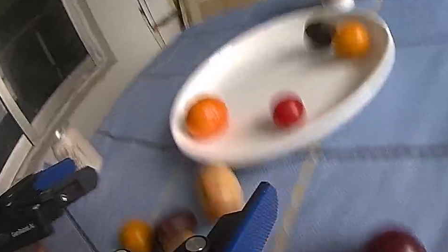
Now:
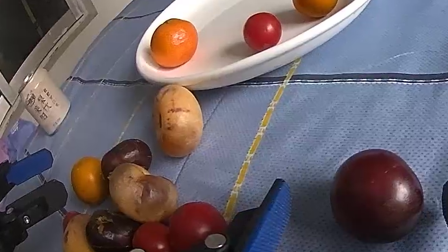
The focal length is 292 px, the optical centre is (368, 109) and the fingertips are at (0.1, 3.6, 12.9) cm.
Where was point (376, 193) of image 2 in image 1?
out of view
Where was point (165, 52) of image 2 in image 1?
[200, 127]
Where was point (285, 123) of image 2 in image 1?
[314, 198]
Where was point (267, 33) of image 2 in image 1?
[292, 114]
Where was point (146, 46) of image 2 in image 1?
[180, 119]
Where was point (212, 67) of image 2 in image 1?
[246, 145]
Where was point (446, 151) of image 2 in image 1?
out of view
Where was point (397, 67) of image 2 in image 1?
[407, 140]
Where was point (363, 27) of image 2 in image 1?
[377, 101]
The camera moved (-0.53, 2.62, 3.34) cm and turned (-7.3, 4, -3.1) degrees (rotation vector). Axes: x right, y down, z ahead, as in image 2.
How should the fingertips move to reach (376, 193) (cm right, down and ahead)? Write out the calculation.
In image 1: out of view, so can't triangulate
Estimated depth ≈ 10.6 cm
Right of the camera = (x - centre x) · depth / focal length = (376 - 368) · 10.6 / 292 = 0.3 cm
Down from the camera = (y - centre y) · depth / focal length = (193 - 109) · 10.6 / 292 = 3.0 cm
From the fingertips = (right, down, depth) - fingertips = (0.3, 3.0, 10.6) - (0.1, 3.6, 12.9) = (0.2, -0.6, -2.3) cm
If I closed now, would that point be between the fingertips? maybe
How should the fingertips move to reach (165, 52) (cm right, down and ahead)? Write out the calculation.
In image 1: (200, 127)
Lens distortion: too large to triangulate
Estimated depth ≈ 20.3 cm
Right of the camera ≈ -17.4 cm
Down from the camera ≈ -4.9 cm
From the fingertips = (right, down, depth) - fingertips = (-17.4, -4.9, 20.3) - (0.1, 3.6, 12.9) = (-17.5, -8.5, 7.4) cm
If I closed now, would that point be between the fingertips? no
